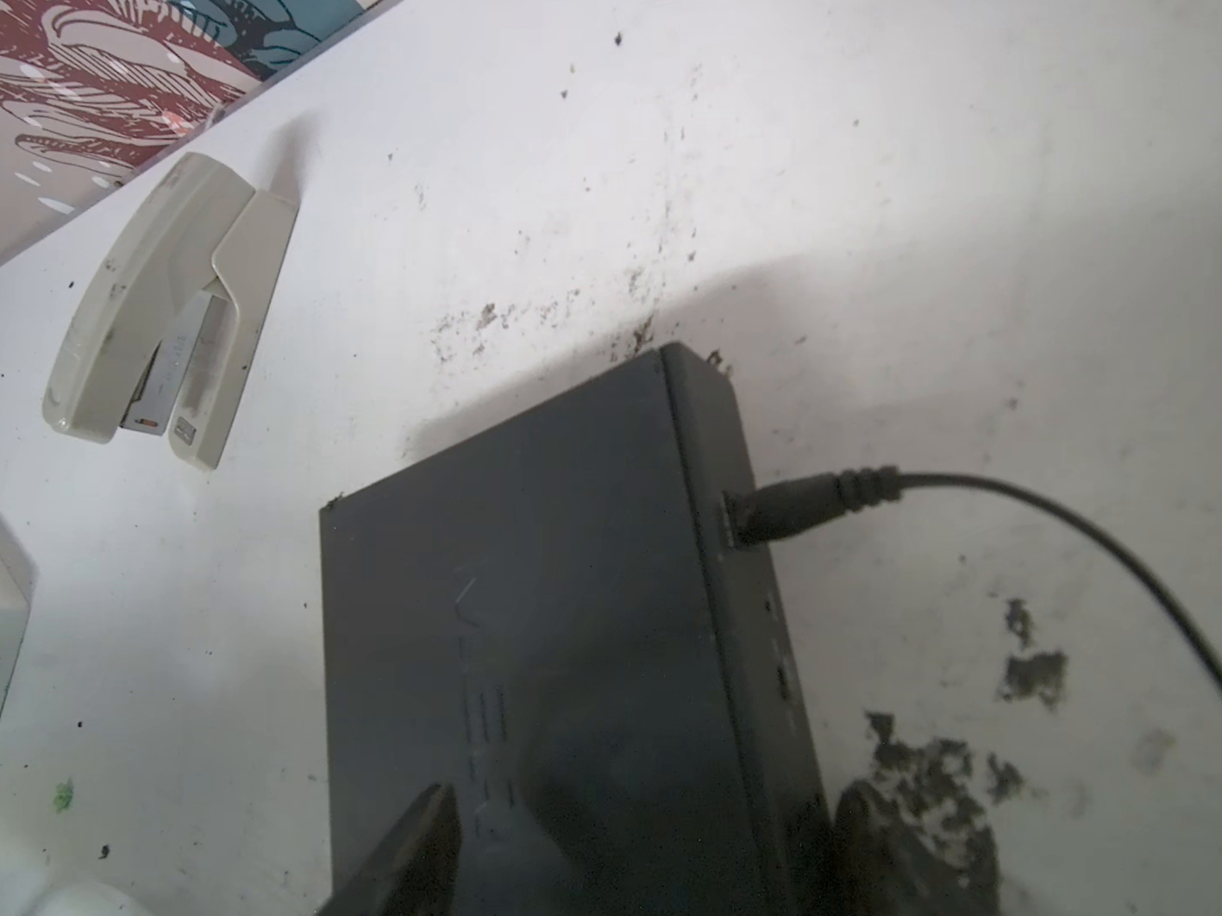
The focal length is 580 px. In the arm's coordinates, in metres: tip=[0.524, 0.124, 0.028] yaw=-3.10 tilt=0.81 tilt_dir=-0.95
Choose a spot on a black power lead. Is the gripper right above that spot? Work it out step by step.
Black power lead: pixel (821, 492)
Going straight down, the gripper lands at: (643, 812)
Error right in the picture ≈ 0.027 m
Error up in the picture ≈ 0.049 m
Picture right, in the arm's axes = (cos(yaw), sin(yaw)) = (cos(-3.10), sin(-3.10)) = (-0.999, -0.042)
Picture up, in the arm's axes = (-sin(yaw), cos(yaw)) = (0.042, -0.999)
Move = error right · picture right + error up · picture up = 0.027 · (-0.999, -0.042) + 0.049 · (0.042, -0.999) = (-0.025, -0.050) m
New position = tip + move = (0.524, 0.124) + (-0.025, -0.050) = (0.499, 0.074) m
Length of the move = √((-0.025)² + (-0.050)²) = 0.056 m
Lined up (within 0.02 m)? 0.056 ≥ 0.02, so no
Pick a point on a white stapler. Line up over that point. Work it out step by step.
White stapler: pixel (154, 358)
Going straight down, the gripper lands at: (643, 812)
Error right in the picture ≈ -0.197 m
Error up in the picture ≈ 0.111 m
Picture right, in the arm's axes = (cos(yaw), sin(yaw)) = (cos(-3.10), sin(-3.10)) = (-0.999, -0.042)
Picture up, in the arm's axes = (-sin(yaw), cos(yaw)) = (0.042, -0.999)
Move = error right · picture right + error up · picture up = -0.197 · (-0.999, -0.042) + 0.111 · (0.042, -0.999) = (0.201, -0.103) m
New position = tip + move = (0.524, 0.124) + (0.201, -0.103) = (0.725, 0.021) m
Length of the move = √(0.201² + (-0.103)²) = 0.226 m
Lined up to begin with (within 0.02 m)? 0.226 ≥ 0.02, so no
